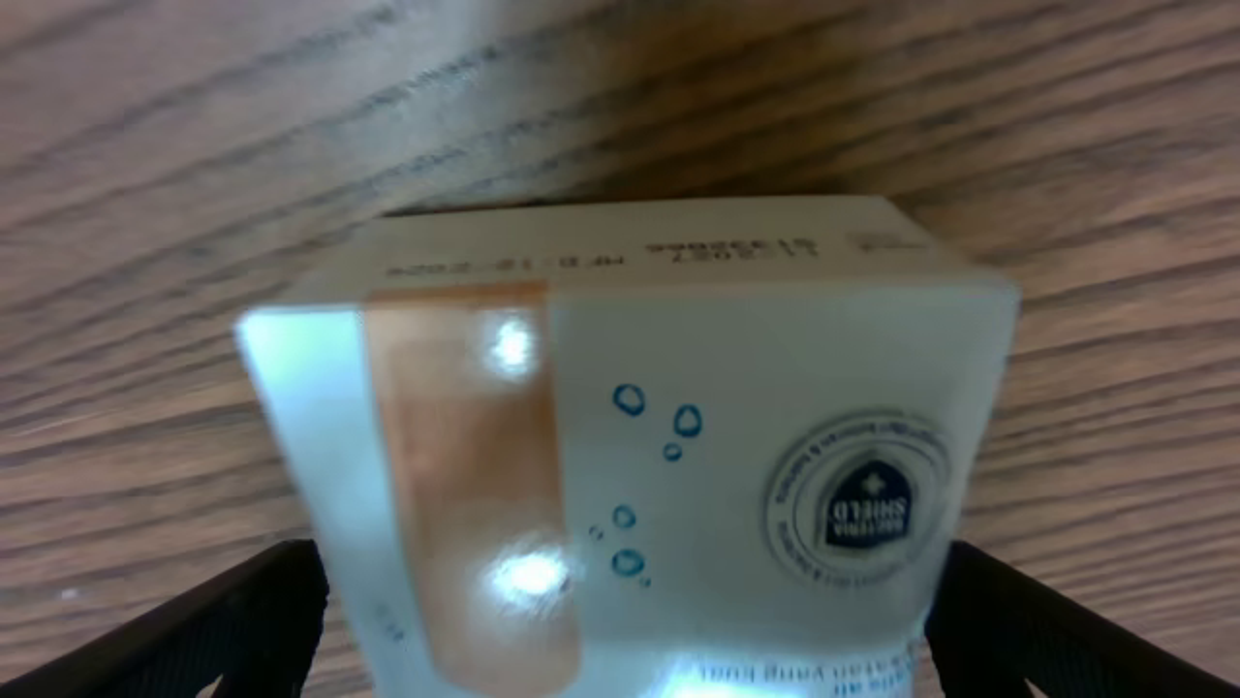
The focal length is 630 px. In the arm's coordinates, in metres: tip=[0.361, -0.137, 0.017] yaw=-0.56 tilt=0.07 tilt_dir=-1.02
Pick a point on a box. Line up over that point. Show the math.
Box: pixel (626, 408)
Spot straight below the gripper: (613, 577)
Gap right in the image ≈ 0.001 m
Gap up in the image ≈ 0.038 m
Image right, in the arm's axes = (cos(yaw), sin(yaw)) = (cos(-0.56), sin(-0.56)) = (0.847, -0.531)
Image up, in the arm's axes = (-sin(yaw), cos(yaw)) = (0.531, 0.847)
Move = gap right × image right + gap up × image up = 0.001 × (0.847, -0.531) + 0.038 × (0.531, 0.847) = (0.021, 0.032) m
Goal = tip + move = (0.361, -0.137) + (0.021, 0.032) = (0.382, -0.105) m
Length of the move = √(0.021² + 0.032²) = 0.038 m
Lined up to begin with (within 0.02 m)? 0.038 ≥ 0.02, so no
